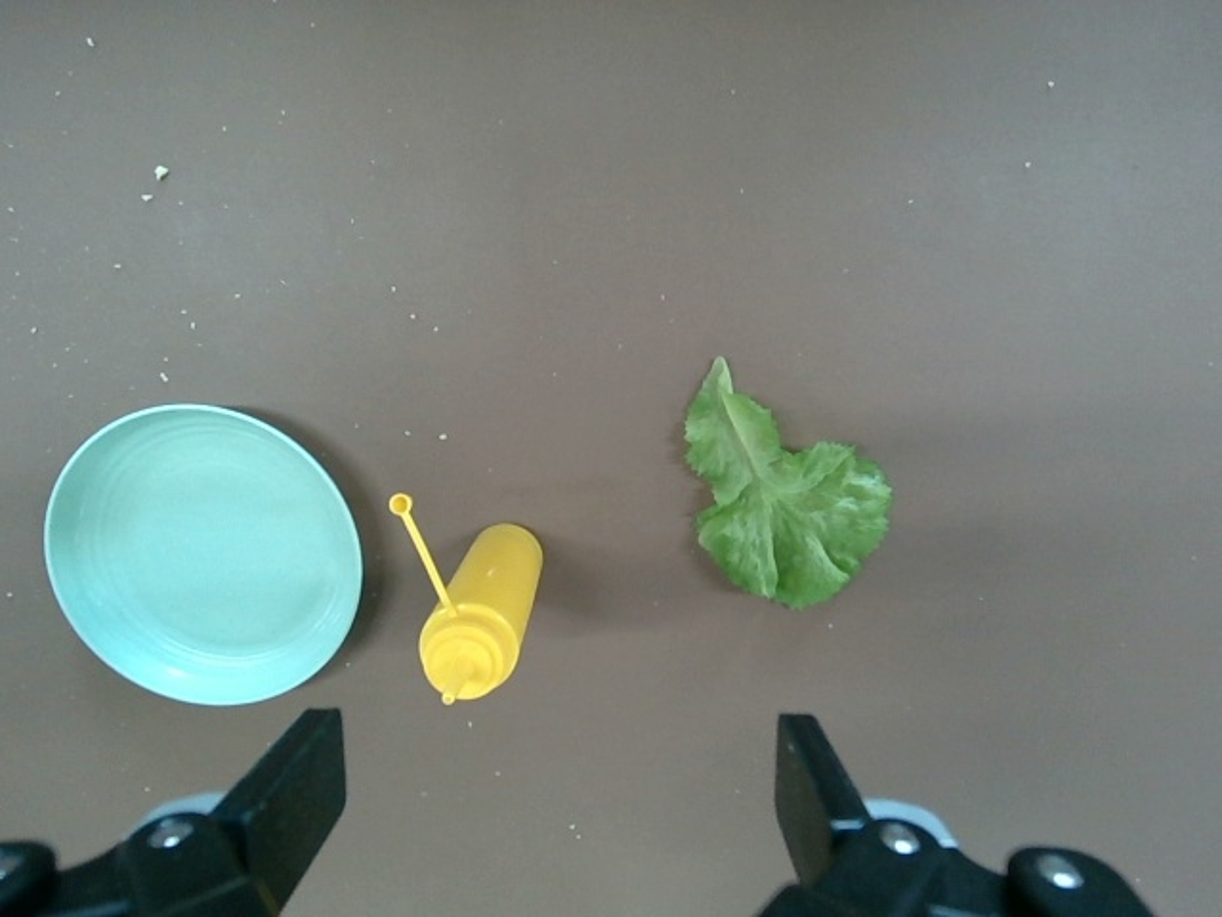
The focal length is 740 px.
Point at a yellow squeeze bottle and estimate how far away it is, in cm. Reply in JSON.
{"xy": [472, 631], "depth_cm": 33.9}
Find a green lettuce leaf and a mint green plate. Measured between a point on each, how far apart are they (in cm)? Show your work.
Green lettuce leaf: at (791, 526), depth ≈ 47.5 cm
Mint green plate: at (201, 543), depth ≈ 47.9 cm
Gap in the image plane ≈ 38.3 cm
Depth gap = 47.9 - 47.5 = 0.4 cm
Distance = √(gap in the image plane² + depth gap²) = √(38.3² + 0.4²) = 38.3 cm
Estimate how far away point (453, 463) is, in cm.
47.5
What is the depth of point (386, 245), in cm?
44.8
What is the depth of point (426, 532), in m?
0.485
